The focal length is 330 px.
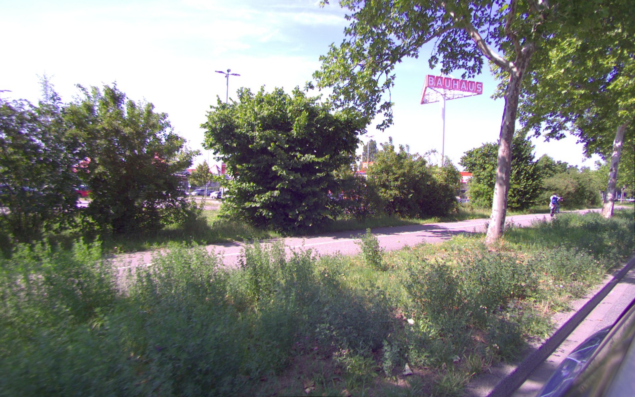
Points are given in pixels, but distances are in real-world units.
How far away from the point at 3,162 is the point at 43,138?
125cm

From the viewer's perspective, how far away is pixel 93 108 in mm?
8644

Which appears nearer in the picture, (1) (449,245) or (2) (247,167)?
(1) (449,245)

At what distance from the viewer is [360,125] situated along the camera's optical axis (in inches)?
441

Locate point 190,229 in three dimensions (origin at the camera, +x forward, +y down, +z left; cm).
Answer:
(1009, 104, 378)

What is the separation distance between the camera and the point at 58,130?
8.36 metres

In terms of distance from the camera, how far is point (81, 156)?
27.5 ft

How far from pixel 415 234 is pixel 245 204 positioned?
5905 millimetres

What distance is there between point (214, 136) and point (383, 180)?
9.21 metres

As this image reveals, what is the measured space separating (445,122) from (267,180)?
53.1 metres

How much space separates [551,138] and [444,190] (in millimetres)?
8854

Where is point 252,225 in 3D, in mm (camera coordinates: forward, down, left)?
(11006, 992, 2030)

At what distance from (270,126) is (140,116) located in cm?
425

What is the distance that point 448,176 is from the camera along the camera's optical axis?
778 inches

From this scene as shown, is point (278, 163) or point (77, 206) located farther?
point (278, 163)

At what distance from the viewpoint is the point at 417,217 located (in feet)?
55.9

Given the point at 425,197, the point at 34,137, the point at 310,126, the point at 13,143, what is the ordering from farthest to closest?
the point at 425,197 > the point at 310,126 > the point at 34,137 > the point at 13,143

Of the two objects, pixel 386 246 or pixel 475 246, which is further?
pixel 386 246

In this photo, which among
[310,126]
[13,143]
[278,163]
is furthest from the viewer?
[310,126]

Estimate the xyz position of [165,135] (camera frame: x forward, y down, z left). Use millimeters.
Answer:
(9829, -1707, 4425)

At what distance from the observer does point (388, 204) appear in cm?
1773

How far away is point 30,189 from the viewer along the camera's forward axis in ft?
27.8

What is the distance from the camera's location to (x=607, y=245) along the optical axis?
25.1 feet
